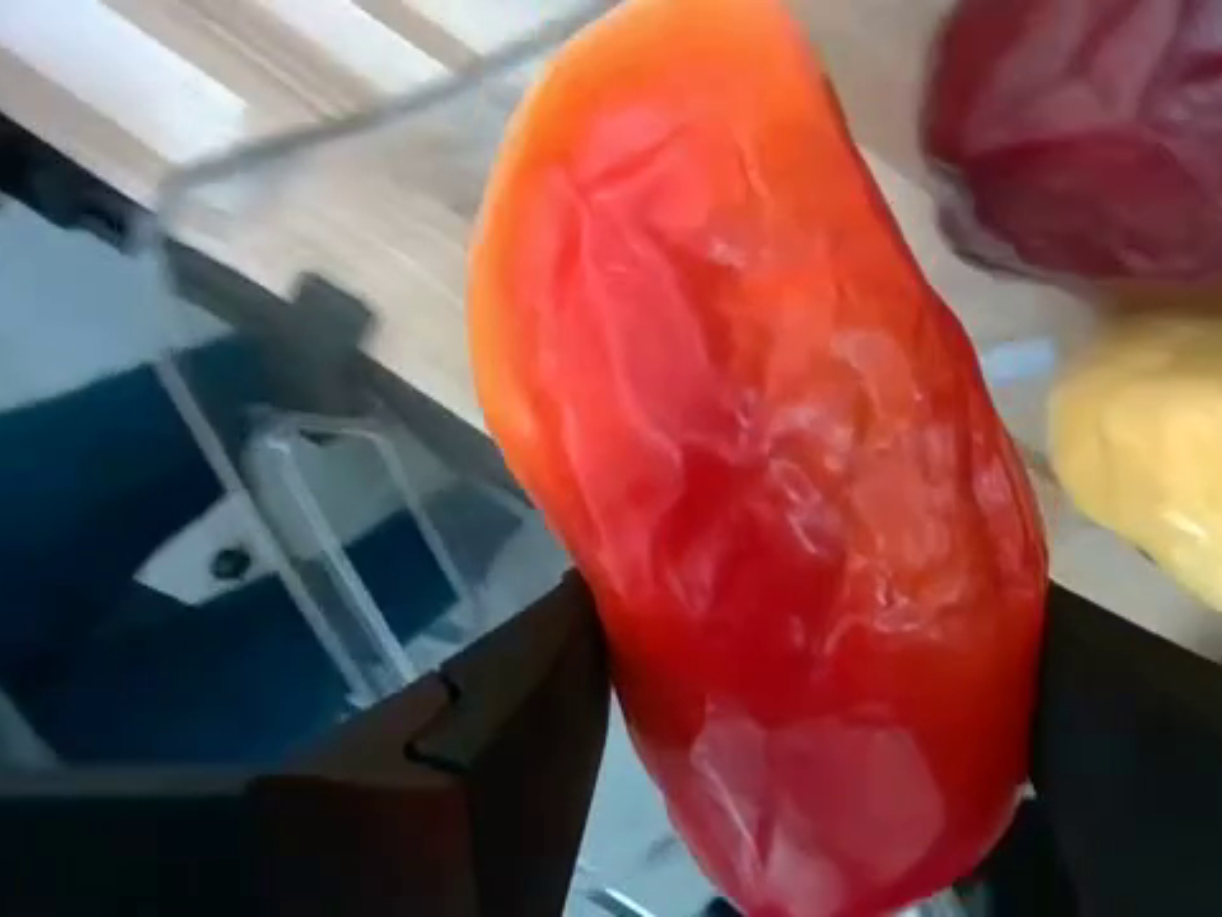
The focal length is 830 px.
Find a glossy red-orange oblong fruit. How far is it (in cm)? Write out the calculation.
Pixel: (742, 419)
Endpoints: (568, 544), (973, 358)
Span in pixels = √((973 − 568)² + (544 − 358)²) = 446 px
Physical span ≈ 4.7 cm
Depth = focal length × physical span / span in pixels = 830 × 4.7 / 446 = 8.7 cm
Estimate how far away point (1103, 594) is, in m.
0.240
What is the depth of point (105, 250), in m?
0.281
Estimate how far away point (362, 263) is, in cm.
25.5
